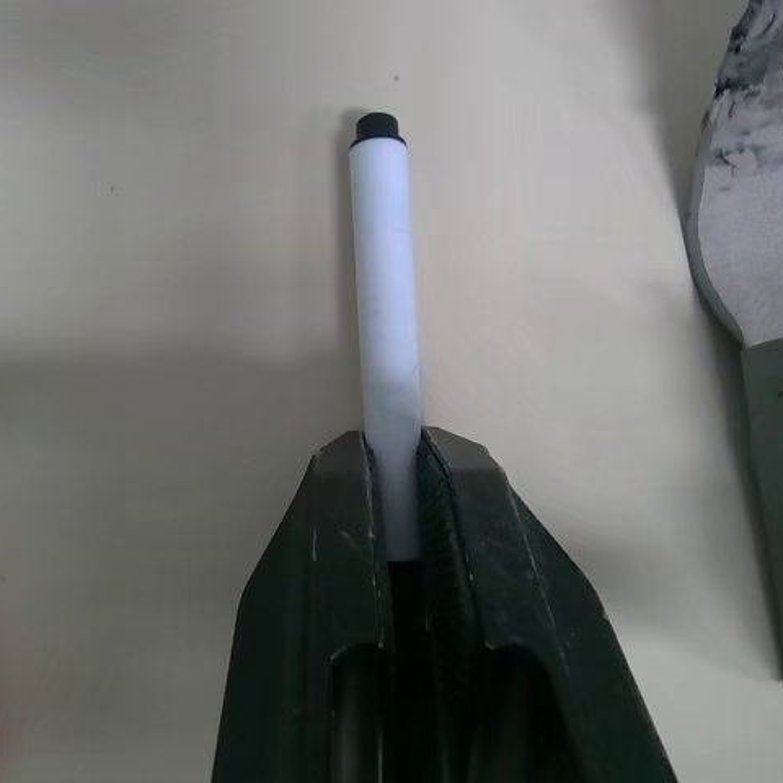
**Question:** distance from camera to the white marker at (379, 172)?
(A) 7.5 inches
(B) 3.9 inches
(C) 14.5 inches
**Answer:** B

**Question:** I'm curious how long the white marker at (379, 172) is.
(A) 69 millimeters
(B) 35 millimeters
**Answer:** A

